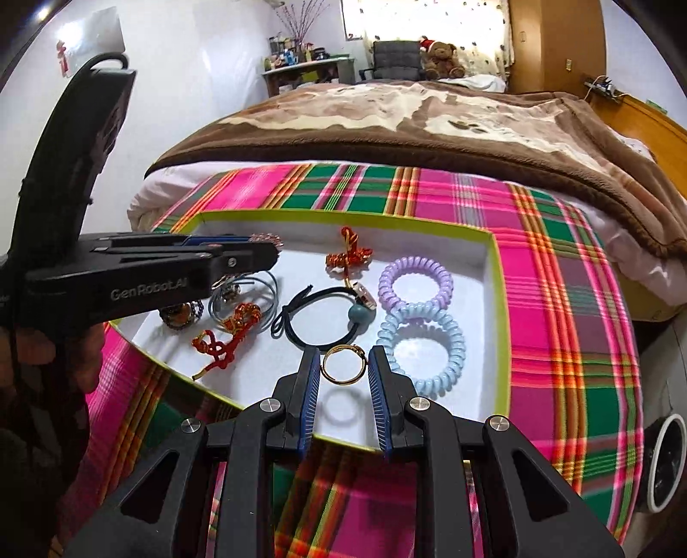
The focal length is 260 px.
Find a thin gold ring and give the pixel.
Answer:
(345, 364)

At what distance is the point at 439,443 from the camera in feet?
0.20

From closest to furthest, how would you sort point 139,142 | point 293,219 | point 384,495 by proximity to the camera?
point 384,495 → point 293,219 → point 139,142

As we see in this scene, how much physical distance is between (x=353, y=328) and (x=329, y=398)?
0.150ft

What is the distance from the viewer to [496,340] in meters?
0.13

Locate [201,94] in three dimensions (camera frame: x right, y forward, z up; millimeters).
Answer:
(-958, 1252, 1323)

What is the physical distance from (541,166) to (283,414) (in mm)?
495

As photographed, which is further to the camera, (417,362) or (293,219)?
(293,219)

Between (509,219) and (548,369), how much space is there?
0.16 metres

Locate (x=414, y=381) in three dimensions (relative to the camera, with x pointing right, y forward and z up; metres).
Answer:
(0.040, 0.135, -0.051)

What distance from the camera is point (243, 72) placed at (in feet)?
4.97

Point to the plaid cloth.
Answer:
(571, 301)

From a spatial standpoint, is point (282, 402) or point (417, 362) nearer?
point (282, 402)

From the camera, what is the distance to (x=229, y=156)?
521 millimetres

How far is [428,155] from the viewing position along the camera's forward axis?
0.39 meters

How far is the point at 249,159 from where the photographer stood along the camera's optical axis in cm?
50.6

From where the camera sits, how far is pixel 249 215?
0.749ft

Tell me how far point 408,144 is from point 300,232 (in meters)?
0.31

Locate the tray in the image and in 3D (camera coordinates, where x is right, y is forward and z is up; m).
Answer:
[498,326], at (0.088, 0.129, -0.022)

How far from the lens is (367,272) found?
7.76 inches
